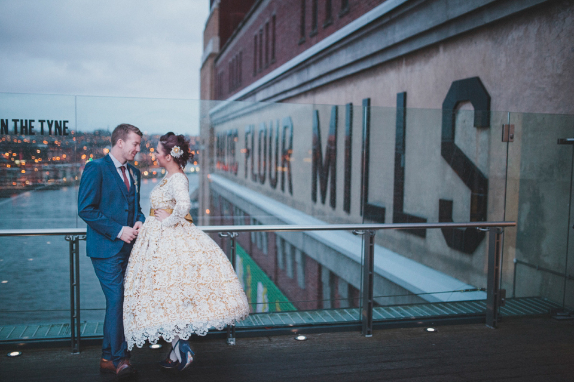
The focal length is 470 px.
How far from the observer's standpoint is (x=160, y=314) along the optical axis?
3291 mm

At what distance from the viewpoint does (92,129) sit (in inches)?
208

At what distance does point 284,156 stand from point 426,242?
2.84 meters

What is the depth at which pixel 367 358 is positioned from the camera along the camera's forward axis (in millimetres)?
3840

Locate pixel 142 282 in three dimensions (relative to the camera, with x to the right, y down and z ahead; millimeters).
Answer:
(-1022, 650, 3342)

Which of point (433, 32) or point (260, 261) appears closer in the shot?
point (260, 261)

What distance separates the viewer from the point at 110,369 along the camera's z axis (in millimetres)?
3447

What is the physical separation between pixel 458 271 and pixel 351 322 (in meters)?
2.74

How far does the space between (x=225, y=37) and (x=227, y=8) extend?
2.74m

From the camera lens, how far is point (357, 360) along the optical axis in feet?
12.5

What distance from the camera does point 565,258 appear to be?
554 cm

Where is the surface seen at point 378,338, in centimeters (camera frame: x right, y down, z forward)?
(84, 135, 432)

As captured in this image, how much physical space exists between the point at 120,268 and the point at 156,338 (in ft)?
1.94

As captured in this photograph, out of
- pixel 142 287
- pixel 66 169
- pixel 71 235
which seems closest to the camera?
pixel 142 287

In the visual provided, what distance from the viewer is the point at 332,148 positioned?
786 centimetres

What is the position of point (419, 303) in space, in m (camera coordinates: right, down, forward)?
(1.47, 1.25, 5.23)

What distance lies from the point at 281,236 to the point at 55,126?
9.35 feet

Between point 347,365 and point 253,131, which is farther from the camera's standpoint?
point 253,131

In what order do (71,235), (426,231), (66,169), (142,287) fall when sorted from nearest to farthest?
1. (142,287)
2. (71,235)
3. (66,169)
4. (426,231)

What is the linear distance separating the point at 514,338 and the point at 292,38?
1467 centimetres

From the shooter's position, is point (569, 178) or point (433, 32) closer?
point (569, 178)

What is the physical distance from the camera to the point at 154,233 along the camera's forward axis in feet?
11.3

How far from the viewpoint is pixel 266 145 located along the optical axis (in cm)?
827
